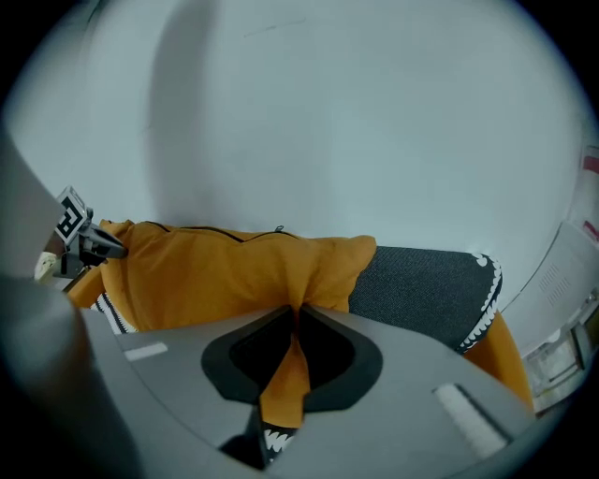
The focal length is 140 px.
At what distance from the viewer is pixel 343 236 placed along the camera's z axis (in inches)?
9.59

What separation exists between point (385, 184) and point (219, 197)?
0.299 metres

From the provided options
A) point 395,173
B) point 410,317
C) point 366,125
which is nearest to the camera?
point 366,125

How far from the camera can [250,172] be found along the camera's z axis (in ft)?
0.720

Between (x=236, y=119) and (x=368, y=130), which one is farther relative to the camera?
(x=236, y=119)

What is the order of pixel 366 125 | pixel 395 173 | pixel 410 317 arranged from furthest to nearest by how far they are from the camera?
pixel 410 317, pixel 395 173, pixel 366 125

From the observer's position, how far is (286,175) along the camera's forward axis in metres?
0.211

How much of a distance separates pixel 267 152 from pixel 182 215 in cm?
29.7

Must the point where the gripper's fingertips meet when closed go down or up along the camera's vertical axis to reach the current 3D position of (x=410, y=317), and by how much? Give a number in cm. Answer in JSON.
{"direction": "down", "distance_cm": 9.6}

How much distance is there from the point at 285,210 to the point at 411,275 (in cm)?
24.3

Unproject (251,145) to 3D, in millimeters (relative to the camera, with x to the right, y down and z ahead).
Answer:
(-77, -147, 194)

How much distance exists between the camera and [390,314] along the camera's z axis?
0.209 meters

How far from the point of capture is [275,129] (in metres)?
0.175

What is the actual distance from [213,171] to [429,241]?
16.82 inches

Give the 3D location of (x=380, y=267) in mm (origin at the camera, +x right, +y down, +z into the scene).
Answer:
(131, 47, 208)

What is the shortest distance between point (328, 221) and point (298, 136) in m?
0.141

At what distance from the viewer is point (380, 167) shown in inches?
6.84

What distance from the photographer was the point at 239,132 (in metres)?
0.185

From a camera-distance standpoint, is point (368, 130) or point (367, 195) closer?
point (368, 130)

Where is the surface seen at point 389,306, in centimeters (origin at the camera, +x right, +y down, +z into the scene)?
(15.6, 11.9, 20.7)

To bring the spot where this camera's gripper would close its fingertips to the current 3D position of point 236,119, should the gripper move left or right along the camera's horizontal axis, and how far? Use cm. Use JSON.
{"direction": "left", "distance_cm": 9.3}

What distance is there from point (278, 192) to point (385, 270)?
218 millimetres

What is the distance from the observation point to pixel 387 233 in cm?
22.3

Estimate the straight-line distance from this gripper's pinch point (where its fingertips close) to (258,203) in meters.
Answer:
0.194

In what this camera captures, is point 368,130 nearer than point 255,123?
Yes

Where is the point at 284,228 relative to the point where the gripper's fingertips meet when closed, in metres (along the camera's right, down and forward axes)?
(-0.022, -0.070, 0.155)

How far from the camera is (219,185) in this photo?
0.801 feet
